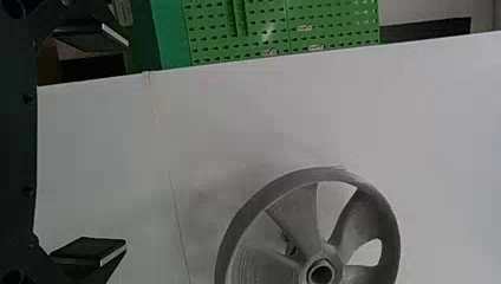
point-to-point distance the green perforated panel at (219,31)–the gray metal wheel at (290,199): 102.5cm
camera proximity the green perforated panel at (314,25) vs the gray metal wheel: the gray metal wheel
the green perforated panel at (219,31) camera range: 115.8cm
